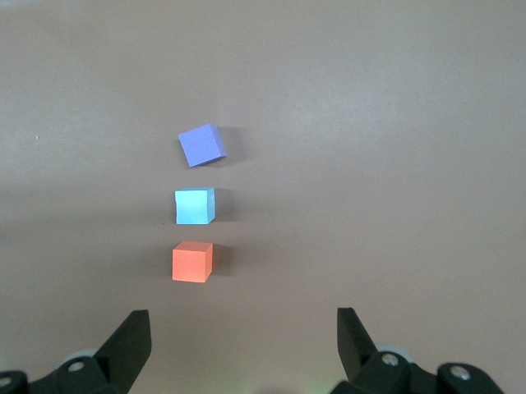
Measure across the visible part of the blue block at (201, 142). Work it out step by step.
True size ≈ 6.2 cm
Endpoints: (196, 128), (208, 162)
Size in the image = sqrt((208 - 196)^2 + (162 - 128)^2) = 36 px
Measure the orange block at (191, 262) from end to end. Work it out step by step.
True size ≈ 7.3 cm
Endpoints: (191, 281), (193, 242)
Size in the image = sqrt((193 - 191)^2 + (281 - 242)^2) = 39 px
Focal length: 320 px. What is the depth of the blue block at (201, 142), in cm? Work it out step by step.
Distance from the camera = focal length * true size / size in the image = 320 * 6.2 / 36 = 55.1 cm
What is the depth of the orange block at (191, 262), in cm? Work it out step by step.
Distance from the camera = focal length * true size / size in the image = 320 * 7.3 / 39 = 59.9 cm
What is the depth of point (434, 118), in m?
0.575
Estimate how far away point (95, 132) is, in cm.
62.6
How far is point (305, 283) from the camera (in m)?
0.643
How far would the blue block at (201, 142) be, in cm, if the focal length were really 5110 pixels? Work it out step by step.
Distance from the camera = focal length * true size / size in the image = 5110 * 6.2 / 36 = 880.1 cm
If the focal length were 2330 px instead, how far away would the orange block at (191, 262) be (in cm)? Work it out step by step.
Distance from the camera = focal length * true size / size in the image = 2330 * 7.3 / 39 = 436.1 cm
